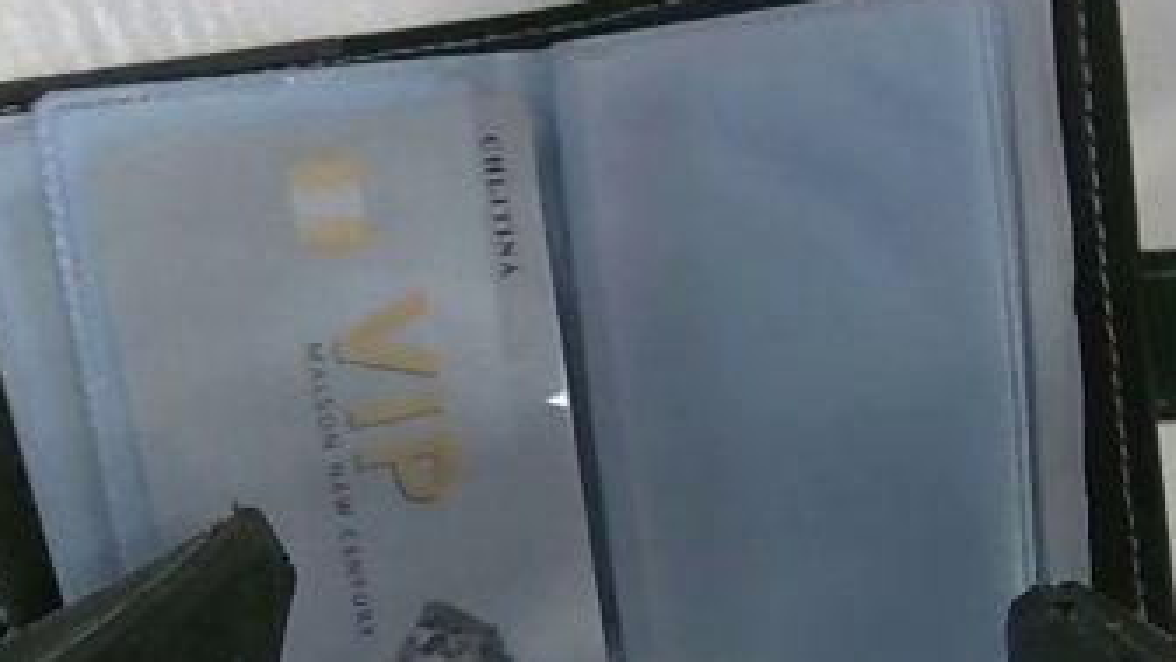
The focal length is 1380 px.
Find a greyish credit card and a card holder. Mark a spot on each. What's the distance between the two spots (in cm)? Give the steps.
Greyish credit card: pixel (309, 278), depth: about 17.0 cm
Card holder: pixel (831, 173), depth: about 15.4 cm
Gap across the image: about 6.4 cm
Depth gap = 17.0 - 15.4 = 1.6 cm
Total distance = sqrt(gap across the image^2 + depth gap^2) = sqrt(6.4^2 + 1.6^2) = 6.6 cm
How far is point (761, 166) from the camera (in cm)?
15.9
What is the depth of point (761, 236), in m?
0.16
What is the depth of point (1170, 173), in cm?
22.7
